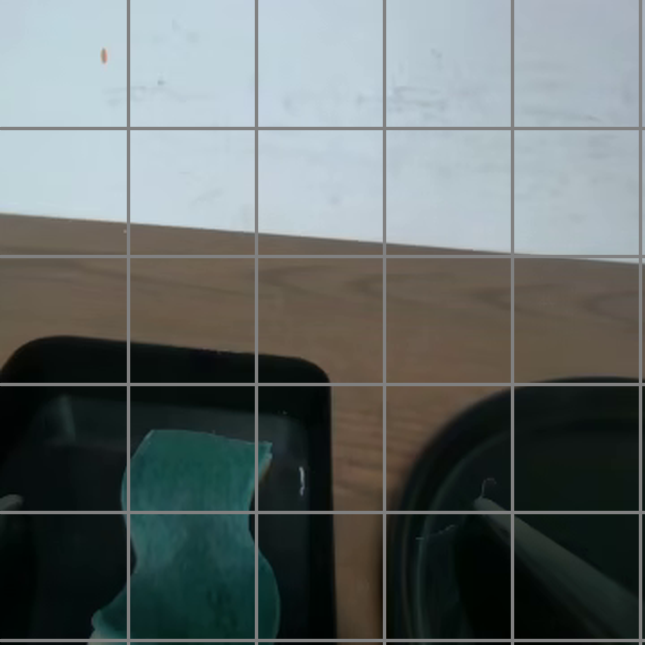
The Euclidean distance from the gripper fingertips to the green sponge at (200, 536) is 17.0 cm.
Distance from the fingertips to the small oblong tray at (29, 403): 29.0 cm.
